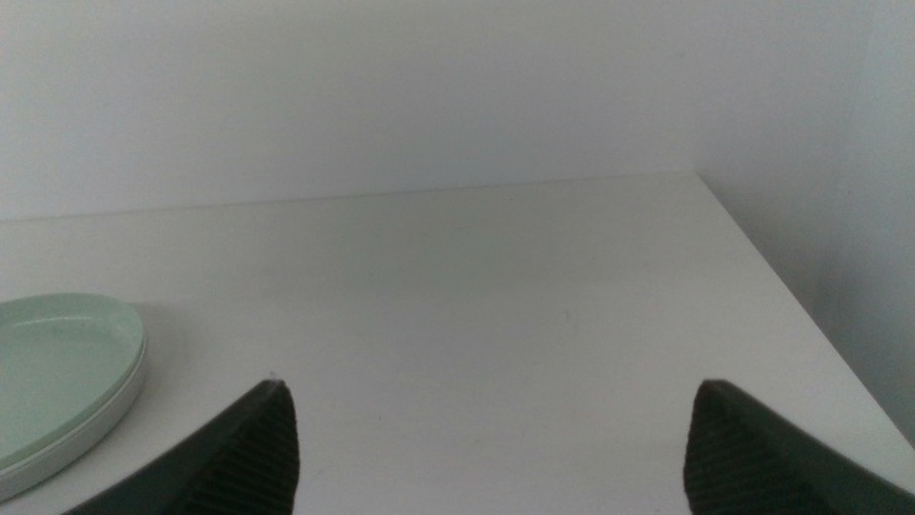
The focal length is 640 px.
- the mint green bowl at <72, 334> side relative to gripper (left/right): Left.
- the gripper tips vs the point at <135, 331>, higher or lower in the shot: Lower.
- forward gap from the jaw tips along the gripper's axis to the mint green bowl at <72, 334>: 30 centimeters.
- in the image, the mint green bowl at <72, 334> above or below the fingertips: Above.
